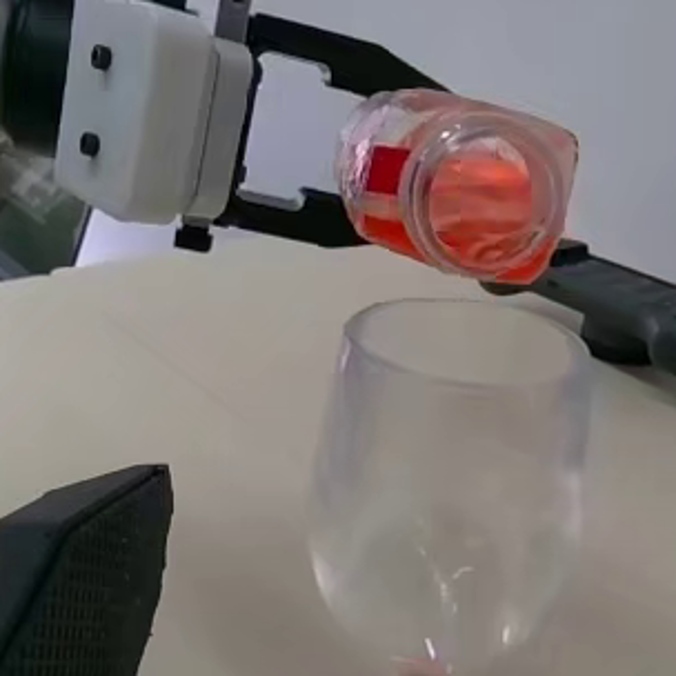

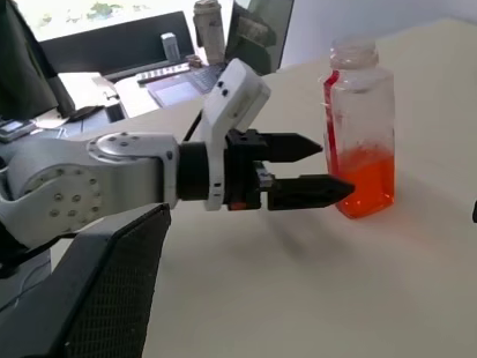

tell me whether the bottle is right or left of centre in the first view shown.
right
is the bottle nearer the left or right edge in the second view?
right
